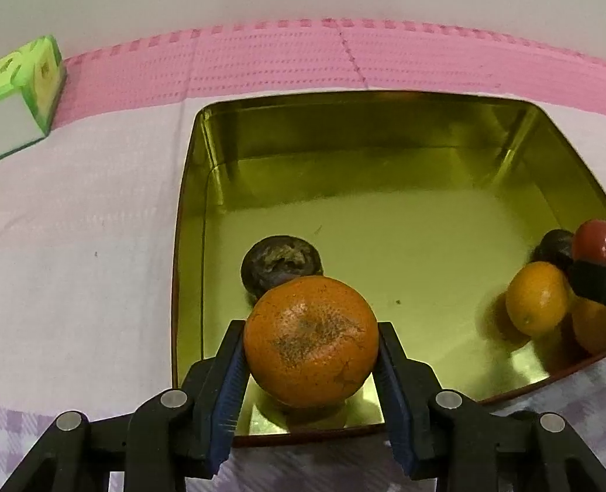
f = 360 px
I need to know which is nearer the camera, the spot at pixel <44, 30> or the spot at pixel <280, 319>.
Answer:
spot at pixel <280, 319>
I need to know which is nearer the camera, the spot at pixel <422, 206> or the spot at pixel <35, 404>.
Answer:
spot at pixel <35, 404>
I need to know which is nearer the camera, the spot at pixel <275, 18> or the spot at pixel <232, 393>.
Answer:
spot at pixel <232, 393>
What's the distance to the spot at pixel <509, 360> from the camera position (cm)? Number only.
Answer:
15.9
